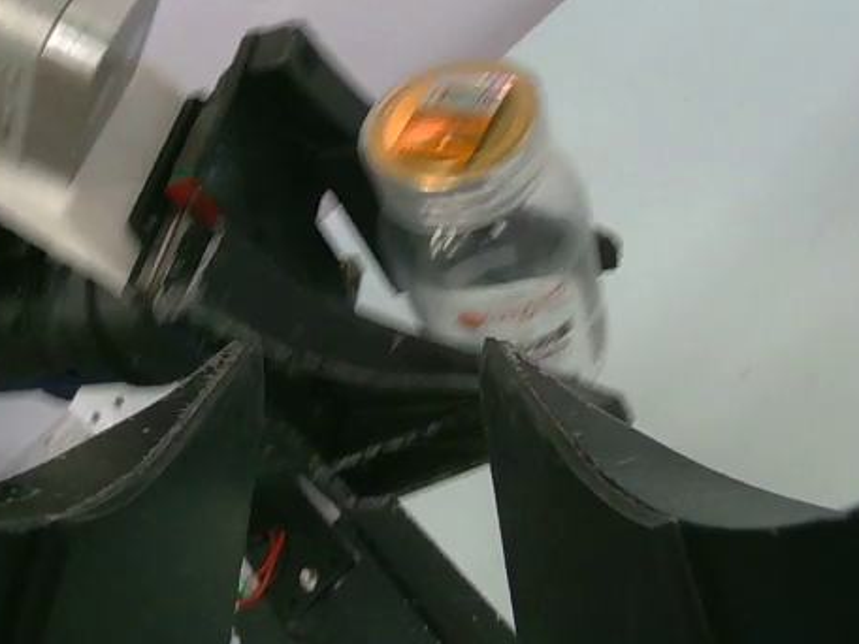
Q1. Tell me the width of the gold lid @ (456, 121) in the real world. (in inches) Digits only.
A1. 1.5

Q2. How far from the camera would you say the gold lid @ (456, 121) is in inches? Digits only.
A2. 6.2

